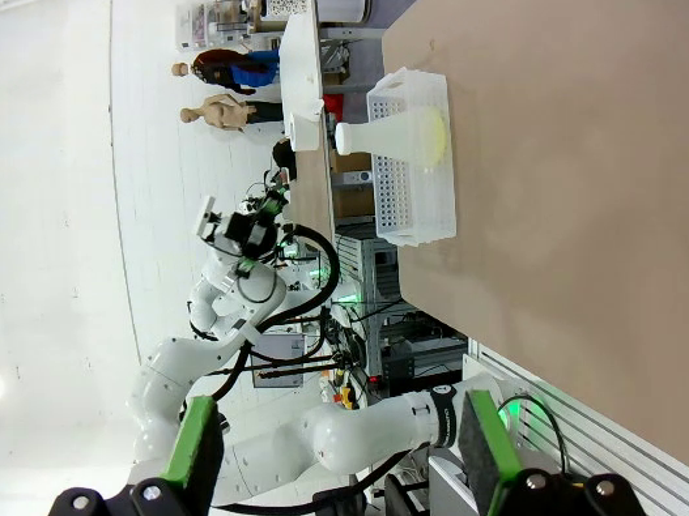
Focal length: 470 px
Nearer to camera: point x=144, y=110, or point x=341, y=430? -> point x=341, y=430
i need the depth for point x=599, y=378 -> approximately 446 millimeters
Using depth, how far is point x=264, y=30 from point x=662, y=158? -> approximately 4729 millimeters
